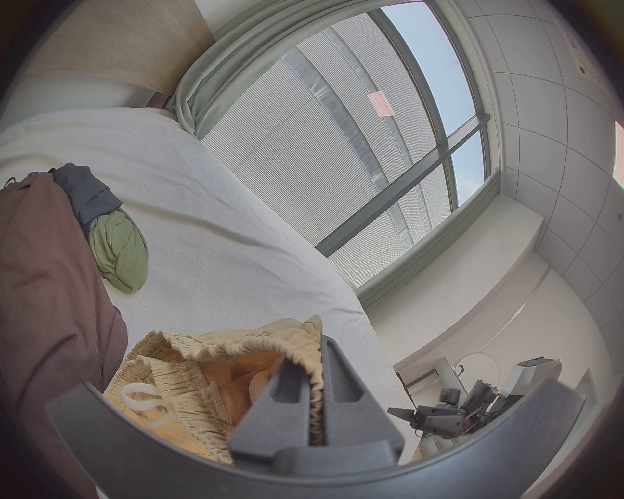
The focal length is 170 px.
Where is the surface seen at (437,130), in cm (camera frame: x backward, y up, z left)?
(-115.1, 113.5, -120.6)

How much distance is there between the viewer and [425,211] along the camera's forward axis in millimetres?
1588

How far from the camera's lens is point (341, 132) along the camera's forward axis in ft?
3.504

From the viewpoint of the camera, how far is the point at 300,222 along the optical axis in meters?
1.426

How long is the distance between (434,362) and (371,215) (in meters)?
2.099

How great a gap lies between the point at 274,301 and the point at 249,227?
329 mm

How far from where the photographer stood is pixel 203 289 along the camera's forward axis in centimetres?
29.9

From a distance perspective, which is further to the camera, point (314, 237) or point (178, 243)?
point (314, 237)

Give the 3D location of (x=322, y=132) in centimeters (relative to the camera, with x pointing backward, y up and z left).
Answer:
(-103.7, 82.6, -8.1)

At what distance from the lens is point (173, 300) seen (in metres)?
0.228

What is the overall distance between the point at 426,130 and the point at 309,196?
51.46 inches

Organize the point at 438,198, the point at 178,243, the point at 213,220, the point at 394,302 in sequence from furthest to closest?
the point at 394,302 → the point at 438,198 → the point at 213,220 → the point at 178,243

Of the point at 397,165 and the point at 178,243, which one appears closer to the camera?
the point at 178,243

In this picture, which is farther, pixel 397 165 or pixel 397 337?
pixel 397 337

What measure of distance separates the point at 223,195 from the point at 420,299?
7.005ft

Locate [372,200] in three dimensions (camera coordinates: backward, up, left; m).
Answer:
(-1.467, 0.450, -0.563)

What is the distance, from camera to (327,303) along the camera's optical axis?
0.788 metres

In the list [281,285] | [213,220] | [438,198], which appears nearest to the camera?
[213,220]

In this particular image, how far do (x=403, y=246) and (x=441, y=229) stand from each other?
0.493 metres

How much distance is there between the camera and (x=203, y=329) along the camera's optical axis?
244 millimetres

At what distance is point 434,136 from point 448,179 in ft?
1.671

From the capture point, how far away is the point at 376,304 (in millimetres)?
2003

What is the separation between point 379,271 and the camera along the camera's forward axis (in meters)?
1.859
